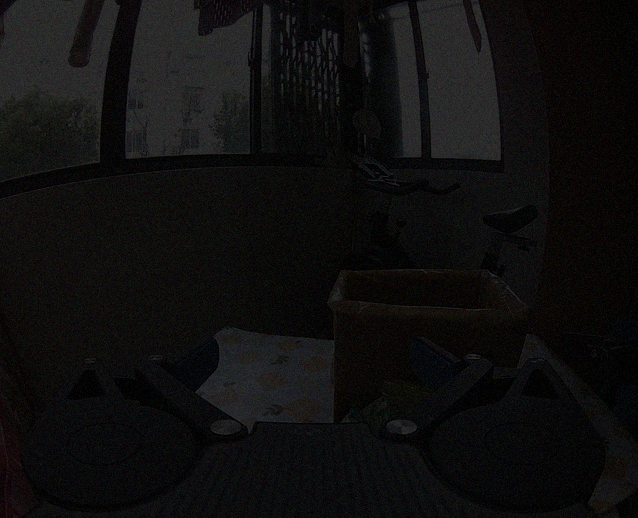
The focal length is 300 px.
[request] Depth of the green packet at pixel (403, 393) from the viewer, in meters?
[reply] From where the picture was taken, the green packet at pixel (403, 393) is about 0.314 m away.
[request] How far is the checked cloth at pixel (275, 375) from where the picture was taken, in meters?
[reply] The estimated depth of the checked cloth at pixel (275, 375) from the camera is 0.610 m.
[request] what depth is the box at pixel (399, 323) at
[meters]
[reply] The range from the camera to the box at pixel (399, 323) is 0.384 m.
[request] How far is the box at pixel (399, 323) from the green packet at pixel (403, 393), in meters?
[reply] As the crow flies, the box at pixel (399, 323) to the green packet at pixel (403, 393) is 0.099 m.
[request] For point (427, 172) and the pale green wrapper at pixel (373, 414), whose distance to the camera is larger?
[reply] When point (427, 172) and the pale green wrapper at pixel (373, 414) are compared by camera distance, the farther is point (427, 172).
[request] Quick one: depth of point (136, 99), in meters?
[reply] Point (136, 99) has a depth from the camera of 1.029 m.
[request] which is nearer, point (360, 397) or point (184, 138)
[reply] Between point (184, 138) and point (360, 397), the nearer to the camera turns out to be point (360, 397).
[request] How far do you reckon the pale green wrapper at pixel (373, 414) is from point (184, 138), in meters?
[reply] The distance from the pale green wrapper at pixel (373, 414) to point (184, 138) is 1.387 m.
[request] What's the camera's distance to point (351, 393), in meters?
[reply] From the viewpoint of this photo, point (351, 393) is 0.431 m away.
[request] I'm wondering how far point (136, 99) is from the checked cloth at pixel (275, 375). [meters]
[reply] The segment joining the checked cloth at pixel (275, 375) and point (136, 99) has a length of 1.307 m.
